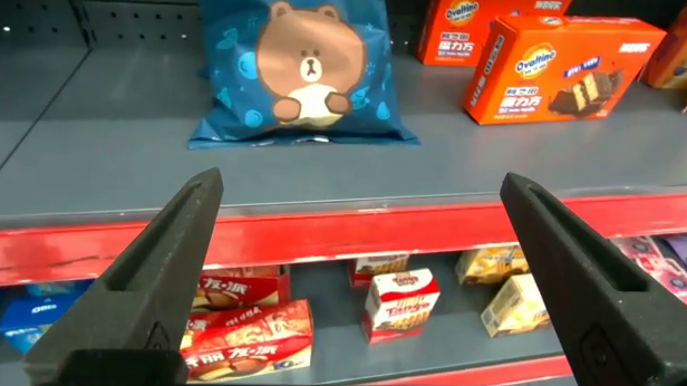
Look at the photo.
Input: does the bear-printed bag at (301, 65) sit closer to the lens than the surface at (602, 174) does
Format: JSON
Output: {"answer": true}
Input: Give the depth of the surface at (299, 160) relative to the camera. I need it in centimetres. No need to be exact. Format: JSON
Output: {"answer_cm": 34}
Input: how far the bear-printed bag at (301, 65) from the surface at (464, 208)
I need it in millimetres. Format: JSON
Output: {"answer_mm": 185}
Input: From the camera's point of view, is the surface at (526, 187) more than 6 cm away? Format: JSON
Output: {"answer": true}
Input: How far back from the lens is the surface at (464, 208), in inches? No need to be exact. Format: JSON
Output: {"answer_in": 13}
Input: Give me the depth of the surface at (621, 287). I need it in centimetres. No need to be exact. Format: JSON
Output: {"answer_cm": 8}
